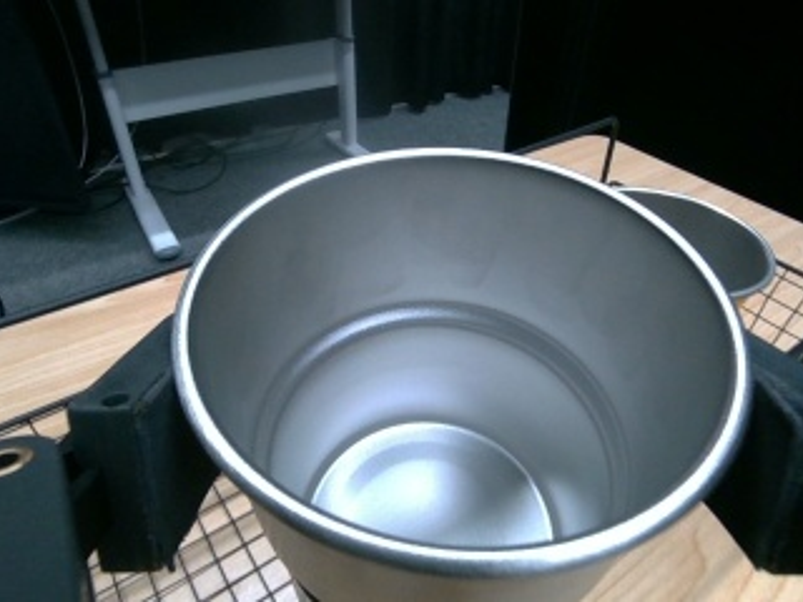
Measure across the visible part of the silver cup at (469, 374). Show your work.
Actual span: about 6.6 cm
Opposite edges: (176, 374), (749, 374)
Span in pixels = 749 - 176 = 573 px
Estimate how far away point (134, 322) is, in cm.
35.3
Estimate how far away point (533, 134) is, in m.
1.430
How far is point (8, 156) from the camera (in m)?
1.327
